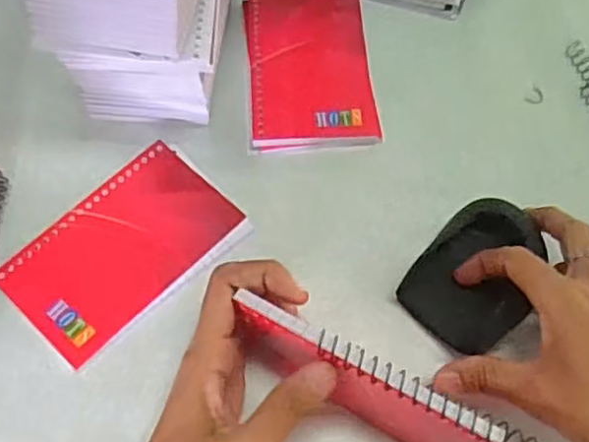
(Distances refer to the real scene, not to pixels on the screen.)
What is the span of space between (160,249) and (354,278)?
117mm

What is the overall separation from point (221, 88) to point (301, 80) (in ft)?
0.176

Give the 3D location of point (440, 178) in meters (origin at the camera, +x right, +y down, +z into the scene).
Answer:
(0.093, -0.027, 0.433)

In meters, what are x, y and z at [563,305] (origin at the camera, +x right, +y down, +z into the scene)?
(0.125, 0.039, 0.315)

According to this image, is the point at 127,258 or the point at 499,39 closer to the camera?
the point at 127,258

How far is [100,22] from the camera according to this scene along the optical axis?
35.0cm

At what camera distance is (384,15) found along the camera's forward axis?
482 millimetres

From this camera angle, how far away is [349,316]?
39.3cm

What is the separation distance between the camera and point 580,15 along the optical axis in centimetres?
48.4

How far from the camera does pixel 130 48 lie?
36.1 cm

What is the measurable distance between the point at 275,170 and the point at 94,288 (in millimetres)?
131

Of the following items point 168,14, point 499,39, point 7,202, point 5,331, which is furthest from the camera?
point 499,39

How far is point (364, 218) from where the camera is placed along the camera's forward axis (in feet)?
1.383

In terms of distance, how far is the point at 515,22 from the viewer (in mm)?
485

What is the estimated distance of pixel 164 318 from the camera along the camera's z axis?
1.271ft

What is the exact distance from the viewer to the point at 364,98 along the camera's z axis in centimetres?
45.1

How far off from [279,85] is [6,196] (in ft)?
0.611

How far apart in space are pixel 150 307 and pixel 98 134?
12.7 centimetres

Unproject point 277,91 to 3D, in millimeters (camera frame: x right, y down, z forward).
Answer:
(-11, -86, 449)

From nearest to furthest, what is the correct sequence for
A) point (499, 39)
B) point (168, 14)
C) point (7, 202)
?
point (168, 14) → point (7, 202) → point (499, 39)

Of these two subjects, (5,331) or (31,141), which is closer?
(5,331)

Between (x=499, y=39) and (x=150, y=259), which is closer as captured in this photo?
(x=150, y=259)

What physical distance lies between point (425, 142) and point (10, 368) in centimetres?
28.3
